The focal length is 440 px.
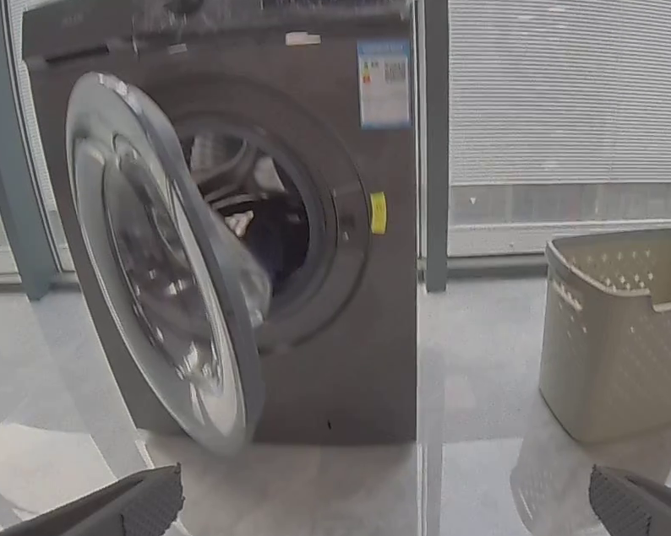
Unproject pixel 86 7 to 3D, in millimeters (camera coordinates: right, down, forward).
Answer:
(-358, -361, 518)

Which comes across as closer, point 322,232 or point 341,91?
point 341,91

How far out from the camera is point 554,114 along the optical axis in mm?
1212

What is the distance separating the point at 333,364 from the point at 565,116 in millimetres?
1073

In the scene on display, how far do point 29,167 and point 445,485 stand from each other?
1.70m

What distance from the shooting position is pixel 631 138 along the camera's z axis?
1.22 meters

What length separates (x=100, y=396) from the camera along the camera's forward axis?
3.326 ft

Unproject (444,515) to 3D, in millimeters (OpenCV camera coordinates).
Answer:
(175, 419, 669)

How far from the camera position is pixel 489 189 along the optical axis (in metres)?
1.34

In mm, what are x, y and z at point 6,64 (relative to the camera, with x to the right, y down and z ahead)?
(-1180, -701, 1268)

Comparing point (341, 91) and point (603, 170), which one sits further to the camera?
point (603, 170)

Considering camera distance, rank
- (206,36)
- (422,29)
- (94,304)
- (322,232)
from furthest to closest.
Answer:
1. (422,29)
2. (94,304)
3. (322,232)
4. (206,36)

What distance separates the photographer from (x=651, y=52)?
3.541 feet

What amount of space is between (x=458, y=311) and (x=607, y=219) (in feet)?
2.19

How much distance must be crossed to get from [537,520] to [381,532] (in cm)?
26.0

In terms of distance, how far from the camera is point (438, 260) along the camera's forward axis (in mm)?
1327

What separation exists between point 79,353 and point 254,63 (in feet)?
3.48

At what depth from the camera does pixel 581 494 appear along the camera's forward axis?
652 millimetres

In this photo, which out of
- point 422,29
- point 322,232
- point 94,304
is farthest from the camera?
point 422,29

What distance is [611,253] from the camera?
0.83 meters

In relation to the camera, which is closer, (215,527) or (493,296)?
(215,527)

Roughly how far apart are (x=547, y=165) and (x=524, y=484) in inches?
39.33

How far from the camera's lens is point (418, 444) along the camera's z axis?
0.82 meters
